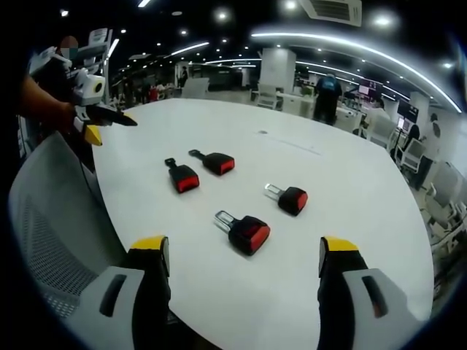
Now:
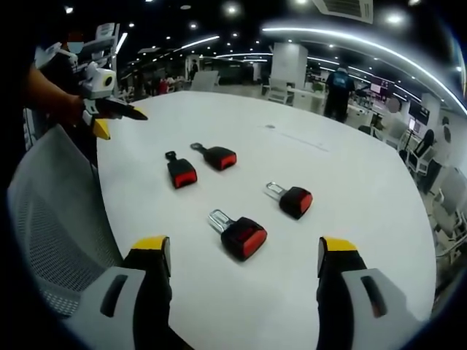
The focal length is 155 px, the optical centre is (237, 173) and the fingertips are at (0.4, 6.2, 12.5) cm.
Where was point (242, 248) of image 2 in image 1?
[250, 243]
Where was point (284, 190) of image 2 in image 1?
[282, 191]
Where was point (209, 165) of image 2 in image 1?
[208, 170]
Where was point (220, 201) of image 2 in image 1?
[222, 203]
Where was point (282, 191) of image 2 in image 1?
[279, 191]
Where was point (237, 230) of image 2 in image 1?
[243, 228]
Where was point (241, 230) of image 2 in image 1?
[247, 227]
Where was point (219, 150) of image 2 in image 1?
[217, 156]
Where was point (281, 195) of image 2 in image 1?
[279, 195]
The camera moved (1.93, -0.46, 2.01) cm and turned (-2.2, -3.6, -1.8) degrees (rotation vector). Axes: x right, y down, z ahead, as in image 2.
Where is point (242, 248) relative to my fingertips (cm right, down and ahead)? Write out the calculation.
Same point in image 1: (250, 243)
Lens distortion: small
With the camera's turn undone = (250, 243) rotated by (2.2, 3.6, 1.8) degrees = (257, 237)
Parallax in x = 257 - 242 = 15 px
Pixels from centre = 257 - 237 = 20 px
Depth = (focal length · move right - pixels from centre · move ahead) / parallax = (155 · 1.93 - 20 · 2.01) / 15 = (299.15 - 40.2) / 15 = 258.95 / 15 = 17.3 cm
Right of the camera ≈ 0.6 cm
Down from the camera ≈ 9.1 cm
Offset = (right, down, depth) - fingertips = (0.6, 9.1, 17.3) - (0.4, 6.2, 12.5) = (0.2, 2.9, 4.8) cm
Between the fingers? no
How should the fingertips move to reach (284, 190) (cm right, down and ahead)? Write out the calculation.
Same point in image 1: (282, 191)
Lens distortion: small
With the camera's turn undone = (282, 191) rotated by (2.2, 3.6, 1.8) degrees = (292, 187)
Parallax in x = 292 - 284 = 8 px, too small to triangulate
Estimated depth ≈ 28.4 cm
Right of the camera ≈ 8.9 cm
Down from the camera ≈ 3.3 cm
Offset = (right, down, depth) - fingertips = (8.9, 3.3, 28.4) - (0.4, 6.2, 12.5) = (8.5, -2.9, 15.9) cm
Between the fingers? no
